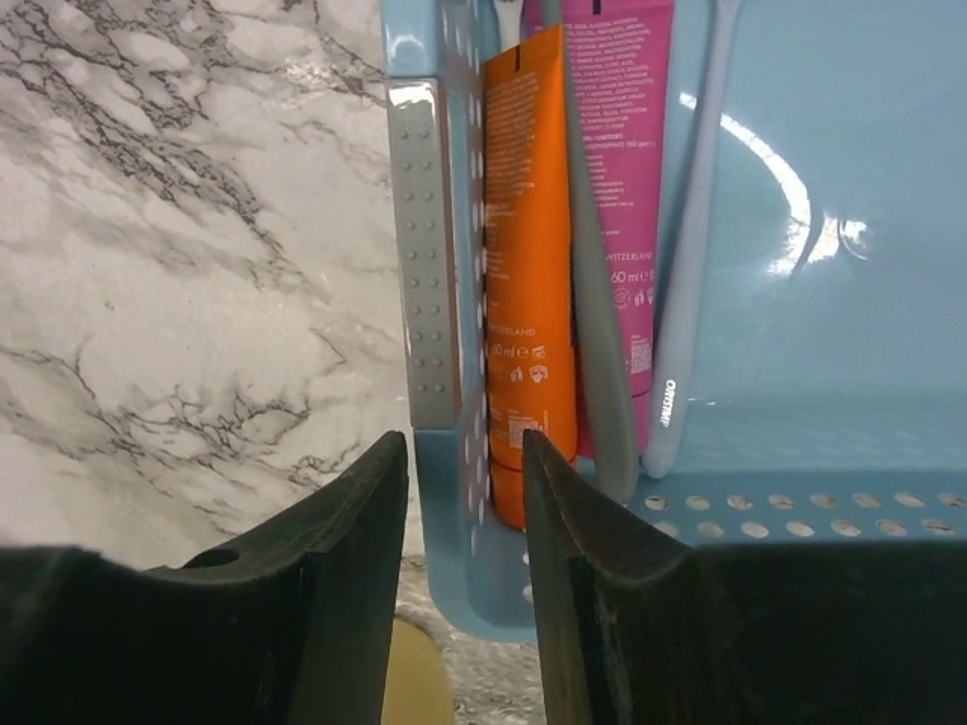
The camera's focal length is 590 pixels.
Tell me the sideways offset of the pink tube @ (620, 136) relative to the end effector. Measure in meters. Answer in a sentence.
The TCP must translate sideways to align with the pink tube @ (620, 136), by 0.047 meters right.
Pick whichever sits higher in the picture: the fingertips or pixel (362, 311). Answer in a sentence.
Pixel (362, 311) is higher in the picture.
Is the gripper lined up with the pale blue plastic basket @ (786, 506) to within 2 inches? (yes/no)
no
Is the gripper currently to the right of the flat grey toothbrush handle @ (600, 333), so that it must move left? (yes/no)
no
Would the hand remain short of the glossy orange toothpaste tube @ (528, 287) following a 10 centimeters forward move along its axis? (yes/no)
no
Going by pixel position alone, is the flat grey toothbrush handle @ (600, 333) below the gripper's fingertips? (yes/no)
No.
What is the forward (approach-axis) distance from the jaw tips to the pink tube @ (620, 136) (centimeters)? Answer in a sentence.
Moving straight along its axis, the tool tip reaches the level of the pink tube @ (620, 136) after 9.1 centimeters.
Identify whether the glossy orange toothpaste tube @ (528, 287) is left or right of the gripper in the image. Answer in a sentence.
The glossy orange toothpaste tube @ (528, 287) lies to the gripper's right.
